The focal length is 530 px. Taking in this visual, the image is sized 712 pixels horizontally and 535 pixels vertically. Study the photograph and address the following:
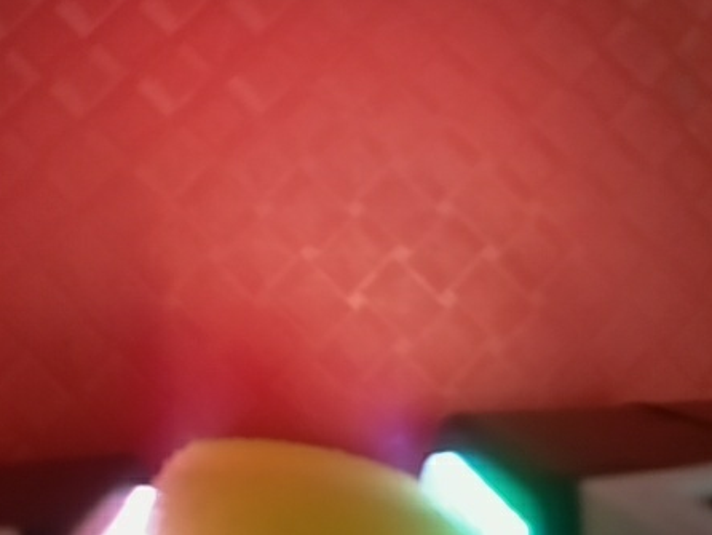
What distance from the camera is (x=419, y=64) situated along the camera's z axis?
84 millimetres

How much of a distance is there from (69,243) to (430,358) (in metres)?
0.058

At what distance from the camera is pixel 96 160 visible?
0.077 meters

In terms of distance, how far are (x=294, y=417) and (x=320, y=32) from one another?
0.059 metres

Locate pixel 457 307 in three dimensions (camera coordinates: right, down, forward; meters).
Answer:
(0.016, 0.006, 0.082)

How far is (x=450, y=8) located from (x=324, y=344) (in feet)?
0.184

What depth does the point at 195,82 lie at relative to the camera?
8.0cm

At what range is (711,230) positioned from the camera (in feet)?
0.291

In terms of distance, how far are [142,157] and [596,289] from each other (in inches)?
2.88

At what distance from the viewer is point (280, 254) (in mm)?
79

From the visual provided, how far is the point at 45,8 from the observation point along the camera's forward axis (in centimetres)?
7.7

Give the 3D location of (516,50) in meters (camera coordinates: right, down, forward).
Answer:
(0.025, -0.034, 0.087)

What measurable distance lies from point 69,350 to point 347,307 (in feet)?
0.140

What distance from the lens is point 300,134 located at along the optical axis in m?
0.081

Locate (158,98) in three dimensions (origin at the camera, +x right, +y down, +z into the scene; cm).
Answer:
(-3.0, -2.6, 7.9)

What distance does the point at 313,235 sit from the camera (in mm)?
80

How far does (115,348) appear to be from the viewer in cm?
7.5
